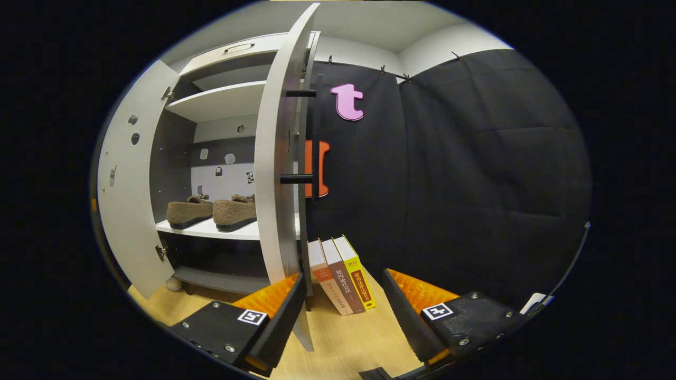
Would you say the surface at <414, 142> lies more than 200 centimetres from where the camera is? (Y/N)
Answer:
N
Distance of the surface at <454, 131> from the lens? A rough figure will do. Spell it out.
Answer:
sixty-six centimetres
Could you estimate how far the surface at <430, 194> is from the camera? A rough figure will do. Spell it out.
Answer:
eighty centimetres
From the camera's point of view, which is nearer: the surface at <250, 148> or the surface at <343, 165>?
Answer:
the surface at <250, 148>
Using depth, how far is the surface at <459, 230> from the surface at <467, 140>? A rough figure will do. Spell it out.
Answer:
fifty centimetres
